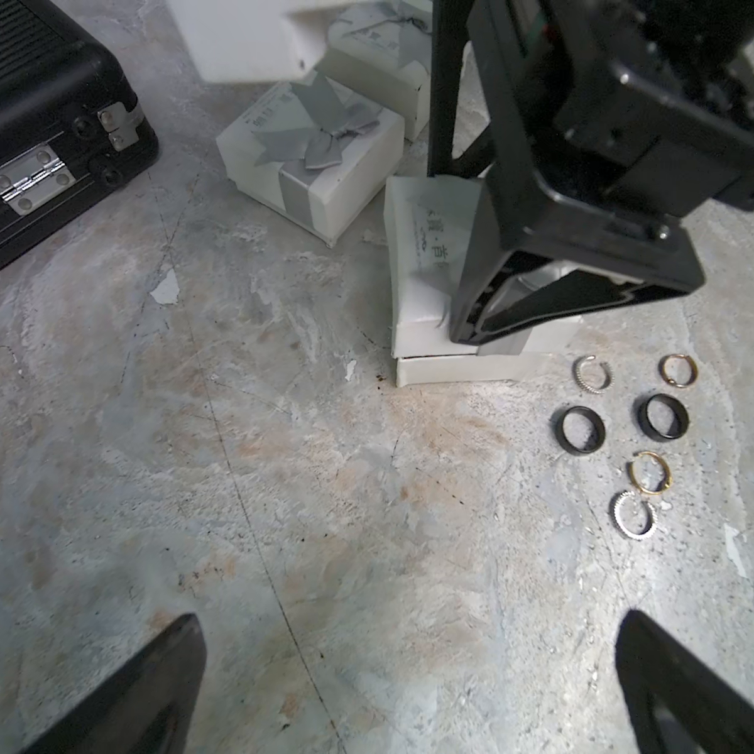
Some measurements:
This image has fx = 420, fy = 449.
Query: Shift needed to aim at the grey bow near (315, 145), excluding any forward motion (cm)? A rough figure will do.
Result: left 5 / up 9
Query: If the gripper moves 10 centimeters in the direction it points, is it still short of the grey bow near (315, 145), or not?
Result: Yep
